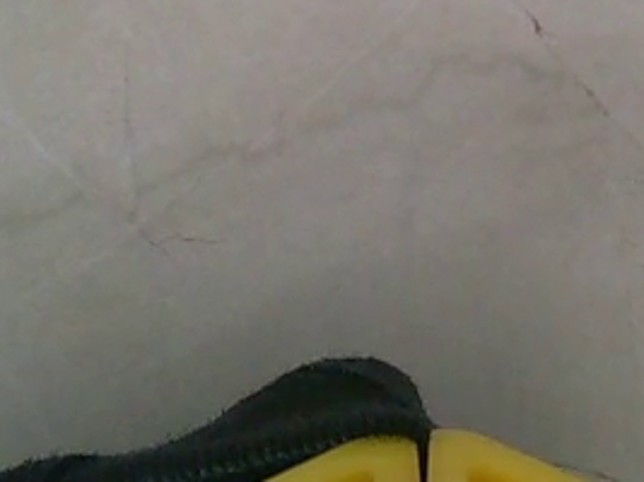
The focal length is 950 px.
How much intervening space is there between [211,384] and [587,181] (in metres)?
0.067

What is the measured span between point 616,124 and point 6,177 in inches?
3.86

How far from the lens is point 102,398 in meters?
0.161

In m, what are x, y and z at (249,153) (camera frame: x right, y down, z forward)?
(-0.011, -0.014, 0.148)

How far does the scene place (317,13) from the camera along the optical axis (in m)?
0.141

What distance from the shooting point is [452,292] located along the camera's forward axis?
0.142 metres

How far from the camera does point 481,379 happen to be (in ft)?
0.468

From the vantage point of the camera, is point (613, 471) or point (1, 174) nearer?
point (613, 471)

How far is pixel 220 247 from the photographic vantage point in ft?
0.496

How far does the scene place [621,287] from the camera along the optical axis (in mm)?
135

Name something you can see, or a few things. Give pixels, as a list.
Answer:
- stitched black hem (227, 451)

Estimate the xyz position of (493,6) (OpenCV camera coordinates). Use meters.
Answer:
(0.025, -0.034, 0.134)

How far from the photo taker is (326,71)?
0.142 metres

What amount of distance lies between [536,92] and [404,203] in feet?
0.084

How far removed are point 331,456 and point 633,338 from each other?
0.216 feet

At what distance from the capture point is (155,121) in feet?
0.496
